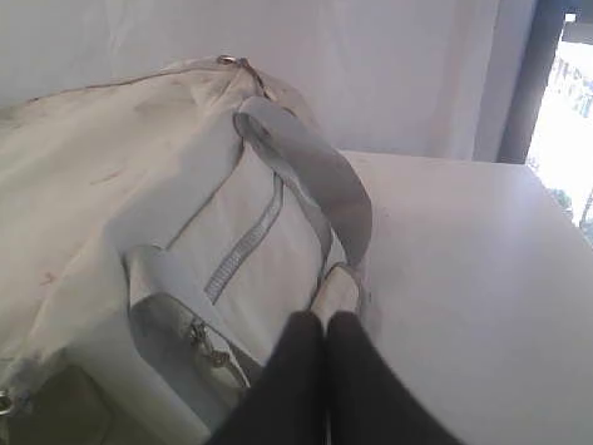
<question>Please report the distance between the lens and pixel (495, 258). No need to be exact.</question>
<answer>56cm</answer>
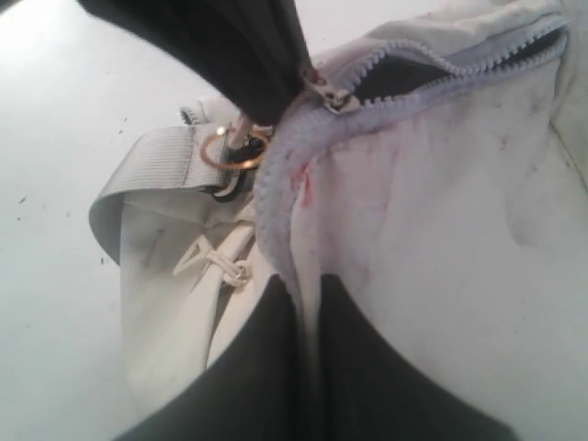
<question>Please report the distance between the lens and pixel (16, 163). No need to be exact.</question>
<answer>33cm</answer>
